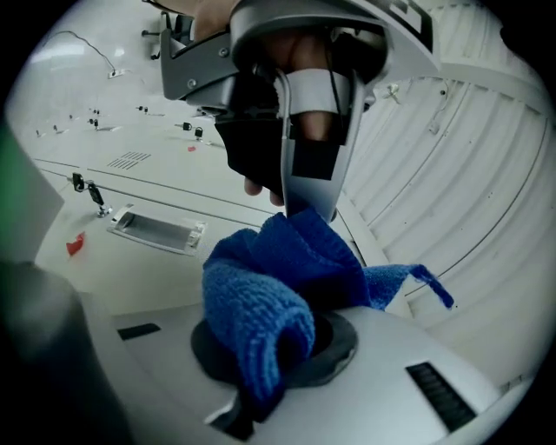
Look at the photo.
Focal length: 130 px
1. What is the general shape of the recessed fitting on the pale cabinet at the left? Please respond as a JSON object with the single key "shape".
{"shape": "rectangular"}
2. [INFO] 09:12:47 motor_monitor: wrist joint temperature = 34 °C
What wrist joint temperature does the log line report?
The log line reports a wrist joint temperature of 34 °C.
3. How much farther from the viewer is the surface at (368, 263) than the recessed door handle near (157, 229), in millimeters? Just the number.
790
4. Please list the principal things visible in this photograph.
Cloth, gripper, hand, cabinets, keys
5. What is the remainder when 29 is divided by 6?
The remainder is 5
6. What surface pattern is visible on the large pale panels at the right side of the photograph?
Parallel ridges
